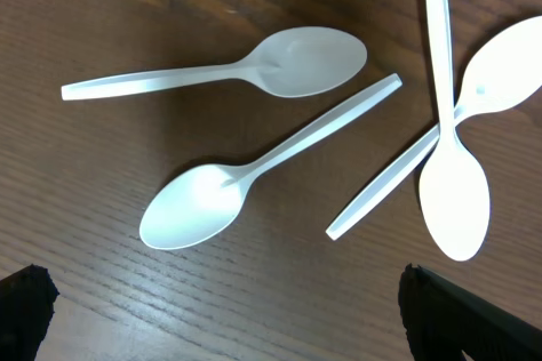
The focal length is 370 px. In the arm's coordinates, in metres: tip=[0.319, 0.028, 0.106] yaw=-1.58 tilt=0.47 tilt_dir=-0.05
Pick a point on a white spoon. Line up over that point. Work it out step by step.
White spoon: pixel (512, 64)
Spot straight below the gripper: (215, 220)
Gap right in the picture ≈ 0.162 m
Gap up in the picture ≈ 0.088 m
Picture right, in the arm's axes = (cos(yaw), sin(yaw)) = (cos(-1.58), sin(-1.58)) = (-0.009, -1.000)
Picture up, in the arm's axes = (-sin(yaw), cos(yaw)) = (1.000, -0.009)
Move = gap right × picture right + gap up × picture up = 0.162 × (-0.009, -1.000) + 0.088 × (1.000, -0.009) = (0.087, -0.163) m
Target = tip + move = (0.319, 0.028) + (0.087, -0.163) = (0.406, -0.135) m
Length of the move = √(0.087² + (-0.163)²) = 0.185 m
Lined up before the move (within 0.02 m)? 0.185 ≥ 0.02, so no
